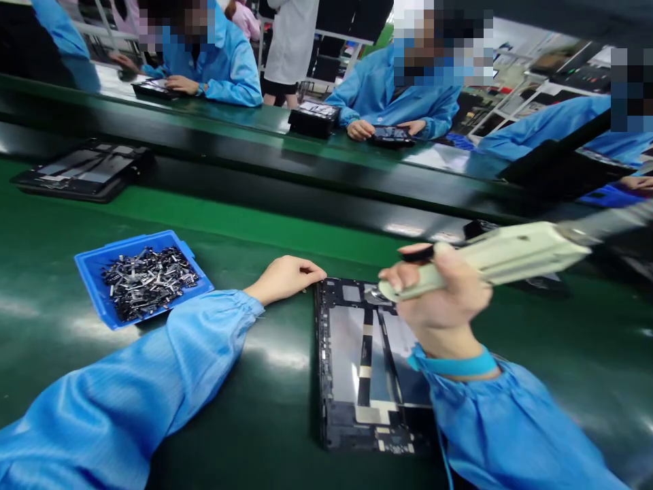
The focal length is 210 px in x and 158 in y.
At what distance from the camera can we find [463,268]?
183 millimetres

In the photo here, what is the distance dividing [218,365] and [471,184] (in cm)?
116.2

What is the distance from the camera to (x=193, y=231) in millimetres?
359

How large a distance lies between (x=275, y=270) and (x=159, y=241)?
0.626 ft

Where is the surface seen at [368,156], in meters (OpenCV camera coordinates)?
(0.158, -0.477, 0.931)

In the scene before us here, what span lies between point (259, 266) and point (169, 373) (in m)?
0.221

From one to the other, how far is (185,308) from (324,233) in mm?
345

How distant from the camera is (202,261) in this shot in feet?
1.070

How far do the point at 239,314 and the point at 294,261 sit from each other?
0.123m

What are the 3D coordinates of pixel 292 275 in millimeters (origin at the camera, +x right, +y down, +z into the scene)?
(-47, 54, 287)

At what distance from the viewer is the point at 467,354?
0.718 ft

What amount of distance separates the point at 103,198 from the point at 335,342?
20.31 inches

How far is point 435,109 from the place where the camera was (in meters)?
1.124

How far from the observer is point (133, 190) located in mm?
374

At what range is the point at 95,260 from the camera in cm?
21.8

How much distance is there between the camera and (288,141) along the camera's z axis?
802 mm

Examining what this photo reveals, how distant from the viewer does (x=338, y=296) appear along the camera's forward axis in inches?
13.41

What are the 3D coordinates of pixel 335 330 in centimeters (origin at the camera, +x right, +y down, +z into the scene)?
(1.0, 15.4, 30.0)
